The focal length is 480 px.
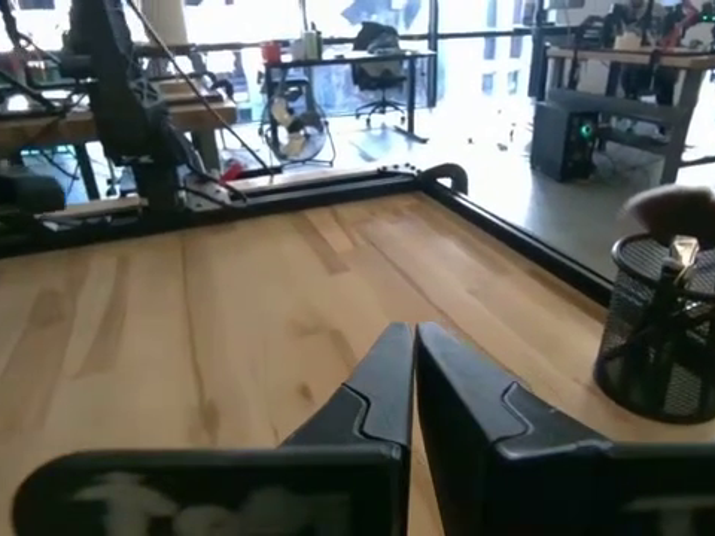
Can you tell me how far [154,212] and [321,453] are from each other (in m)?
0.647

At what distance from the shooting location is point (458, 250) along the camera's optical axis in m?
0.545

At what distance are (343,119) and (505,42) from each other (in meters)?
1.803

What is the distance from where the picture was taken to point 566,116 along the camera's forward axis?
3.187 meters

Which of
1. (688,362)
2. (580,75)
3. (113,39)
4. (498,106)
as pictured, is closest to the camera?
(688,362)

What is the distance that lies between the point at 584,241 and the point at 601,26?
1841mm

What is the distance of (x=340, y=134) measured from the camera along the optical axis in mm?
4702

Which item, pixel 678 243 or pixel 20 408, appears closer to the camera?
pixel 678 243

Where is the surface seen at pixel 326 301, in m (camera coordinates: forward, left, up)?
(0.461, 0.028, -0.031)

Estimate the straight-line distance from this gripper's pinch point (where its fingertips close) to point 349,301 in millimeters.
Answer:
352

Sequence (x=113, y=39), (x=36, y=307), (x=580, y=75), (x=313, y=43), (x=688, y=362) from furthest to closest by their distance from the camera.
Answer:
(x=313, y=43) > (x=580, y=75) > (x=113, y=39) > (x=36, y=307) > (x=688, y=362)

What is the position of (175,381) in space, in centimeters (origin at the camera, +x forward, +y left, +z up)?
(36.8, 13.6, -8.5)

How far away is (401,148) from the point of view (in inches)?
163.92

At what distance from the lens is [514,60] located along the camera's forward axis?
15.814 feet

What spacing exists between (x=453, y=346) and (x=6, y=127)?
1.700 m

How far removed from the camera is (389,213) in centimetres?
65.9

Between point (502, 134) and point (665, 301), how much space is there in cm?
432.3

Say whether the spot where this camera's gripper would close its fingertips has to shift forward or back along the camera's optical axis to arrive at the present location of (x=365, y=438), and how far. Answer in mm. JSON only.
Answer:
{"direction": "back", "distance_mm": 50}

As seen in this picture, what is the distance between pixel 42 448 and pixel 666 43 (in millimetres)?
3664

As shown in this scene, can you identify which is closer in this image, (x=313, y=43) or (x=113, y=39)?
(x=113, y=39)

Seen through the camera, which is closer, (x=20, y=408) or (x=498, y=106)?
(x=20, y=408)

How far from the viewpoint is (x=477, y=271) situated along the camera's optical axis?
50.0cm

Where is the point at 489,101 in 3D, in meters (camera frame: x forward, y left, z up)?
(4.891, -1.353, 1.701)

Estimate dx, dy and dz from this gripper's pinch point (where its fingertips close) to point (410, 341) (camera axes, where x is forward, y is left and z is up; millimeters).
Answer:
(-16, 4, 4)

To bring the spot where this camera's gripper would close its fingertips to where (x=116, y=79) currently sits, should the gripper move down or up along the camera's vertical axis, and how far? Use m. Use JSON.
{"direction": "up", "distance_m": 0.224}

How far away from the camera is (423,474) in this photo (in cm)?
28.4

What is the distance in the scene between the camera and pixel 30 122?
4.653 feet
